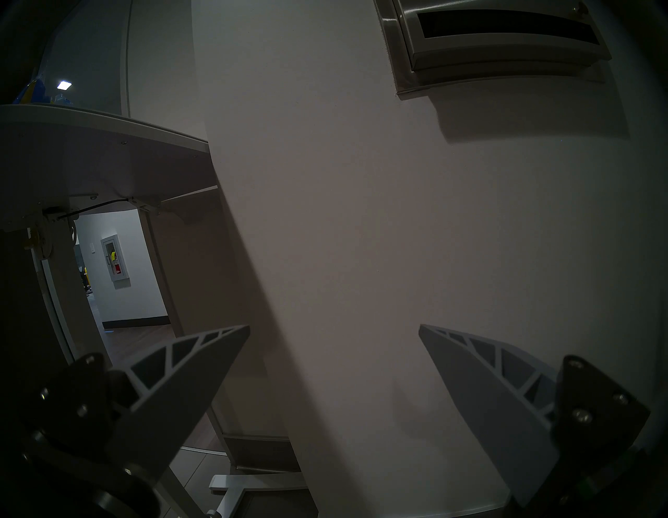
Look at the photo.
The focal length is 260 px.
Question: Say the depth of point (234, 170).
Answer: approximately 364 millimeters

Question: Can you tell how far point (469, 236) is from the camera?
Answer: approximately 334 millimeters

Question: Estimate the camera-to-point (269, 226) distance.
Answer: approximately 373 millimeters

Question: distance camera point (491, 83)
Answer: approximately 287 millimeters

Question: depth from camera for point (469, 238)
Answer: approximately 334 millimeters

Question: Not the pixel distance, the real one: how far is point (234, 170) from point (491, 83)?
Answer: approximately 377 millimeters

